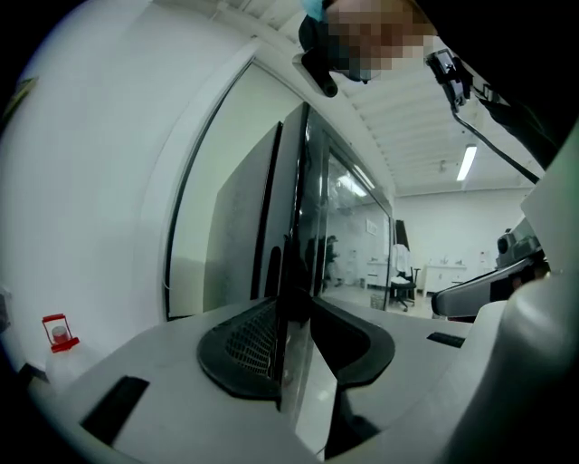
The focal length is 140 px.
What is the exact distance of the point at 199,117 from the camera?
1.647ft

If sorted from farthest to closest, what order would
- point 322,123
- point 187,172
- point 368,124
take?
point 368,124
point 187,172
point 322,123

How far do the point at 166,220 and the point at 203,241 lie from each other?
8.52 inches

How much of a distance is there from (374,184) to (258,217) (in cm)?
22.6

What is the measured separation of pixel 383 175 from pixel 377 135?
99.3 cm

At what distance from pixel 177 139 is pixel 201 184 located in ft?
0.879

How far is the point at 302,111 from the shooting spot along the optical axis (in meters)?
0.120

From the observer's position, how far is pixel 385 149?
2180 millimetres

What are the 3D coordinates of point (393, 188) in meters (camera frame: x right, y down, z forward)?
(2.871, -1.217, 3.243)

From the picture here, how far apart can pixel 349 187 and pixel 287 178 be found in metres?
0.087

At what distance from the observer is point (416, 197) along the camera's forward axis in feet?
10.251

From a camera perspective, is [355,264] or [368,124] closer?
[355,264]

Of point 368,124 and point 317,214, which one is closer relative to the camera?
point 317,214

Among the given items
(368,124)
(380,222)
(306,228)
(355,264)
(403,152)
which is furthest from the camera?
(403,152)

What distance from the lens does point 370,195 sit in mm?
207

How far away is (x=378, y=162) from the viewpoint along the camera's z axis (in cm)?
235.0

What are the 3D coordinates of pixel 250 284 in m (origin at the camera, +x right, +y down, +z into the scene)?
(-0.042, 0.054, 0.130)

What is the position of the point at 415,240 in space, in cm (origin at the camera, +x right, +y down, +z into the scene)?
(329.7, 25.3, 288.0)

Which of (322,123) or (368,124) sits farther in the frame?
(368,124)

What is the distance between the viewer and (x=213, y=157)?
68.8cm

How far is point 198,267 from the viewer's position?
0.629m

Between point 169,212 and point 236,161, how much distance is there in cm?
50.8

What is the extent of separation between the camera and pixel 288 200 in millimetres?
113
